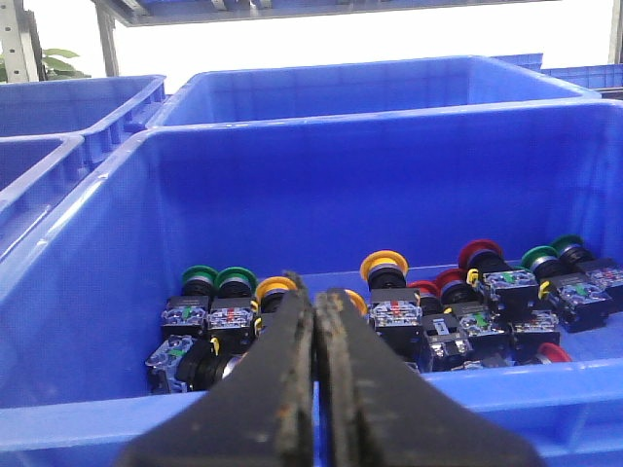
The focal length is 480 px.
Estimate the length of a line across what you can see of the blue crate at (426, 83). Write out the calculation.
Actual size ≈ 42.0 cm
Edges: (167, 102), (547, 78)
Apparent size = √((547 − 167)² + (102 − 78)²) = 381 px
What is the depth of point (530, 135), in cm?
43.0
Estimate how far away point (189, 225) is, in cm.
44.2
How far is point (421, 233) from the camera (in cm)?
46.4
